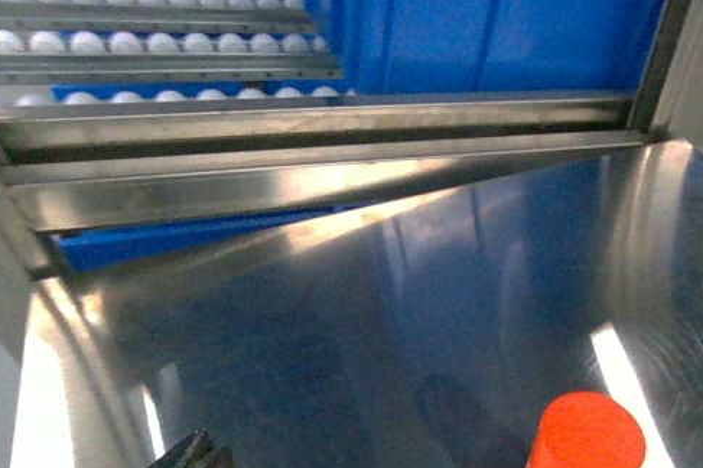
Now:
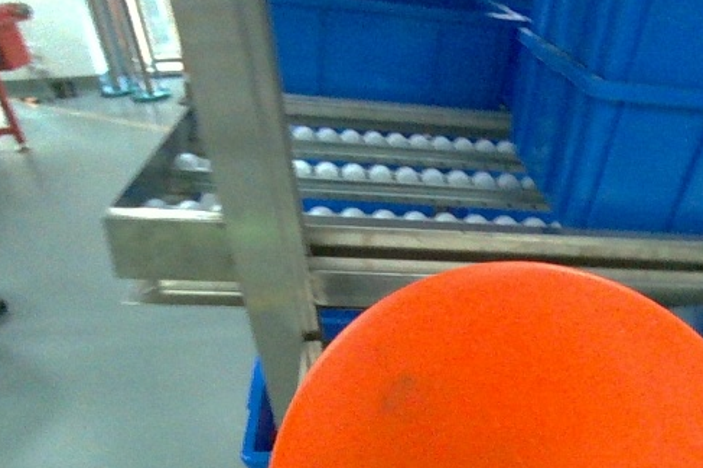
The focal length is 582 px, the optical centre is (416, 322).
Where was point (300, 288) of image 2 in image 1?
[1, 211]
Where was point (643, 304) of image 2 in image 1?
moved
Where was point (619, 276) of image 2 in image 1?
[426, 149]
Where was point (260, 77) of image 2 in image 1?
out of view
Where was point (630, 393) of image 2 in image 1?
moved
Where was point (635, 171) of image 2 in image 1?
[430, 17]
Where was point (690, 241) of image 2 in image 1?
[500, 101]
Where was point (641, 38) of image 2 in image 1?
out of view
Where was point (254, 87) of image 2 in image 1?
out of view
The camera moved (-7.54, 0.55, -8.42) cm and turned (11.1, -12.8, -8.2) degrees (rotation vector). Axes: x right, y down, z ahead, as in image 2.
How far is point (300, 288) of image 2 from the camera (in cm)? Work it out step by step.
Same point in image 1: (1, 211)
Lens distortion: small
With the camera's turn undone = (1, 211) rotated by (-11.1, 12.8, 8.2) degrees = (189, 290)
Shift in x = 189 − 300 = -111 px
Pixels from centre = 189 − 416 = -227 px
Depth = (focal length × move right − pixels from centre × move ahead) / shift = (582 × (-7.54) − (-227) × (-8.42)) / (-111) = (-4388.28 − 1911.34) / (-111) = -6299.62 / (-111) = 56.8 cm
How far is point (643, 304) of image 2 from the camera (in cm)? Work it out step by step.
Same point in image 1: it moved, so can't triangulate
Depth by eye ≈ 7.5 cm
